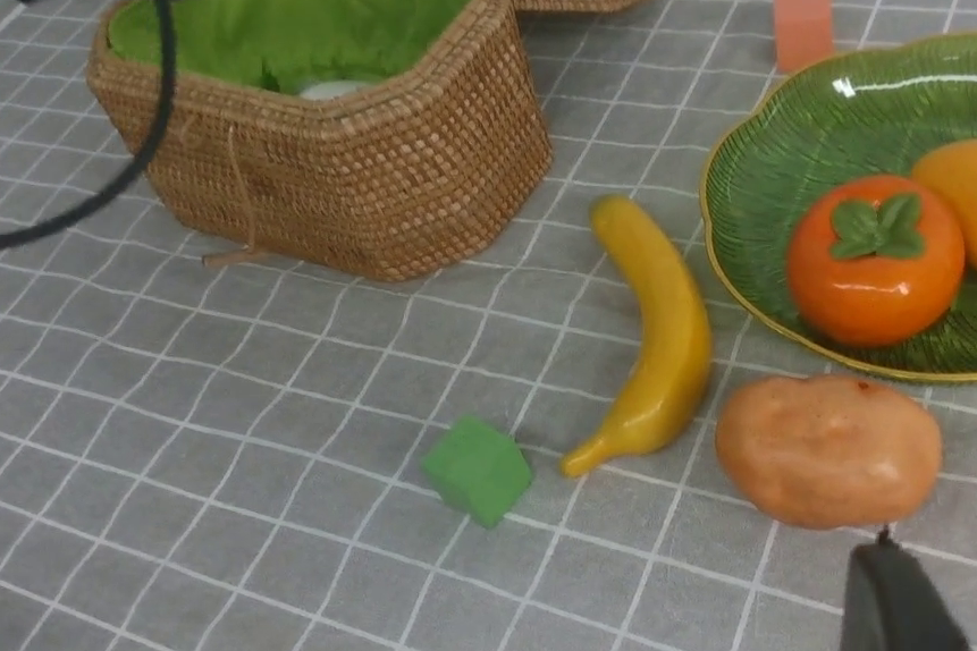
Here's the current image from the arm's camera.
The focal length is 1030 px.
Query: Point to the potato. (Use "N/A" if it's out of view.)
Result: x=826, y=449
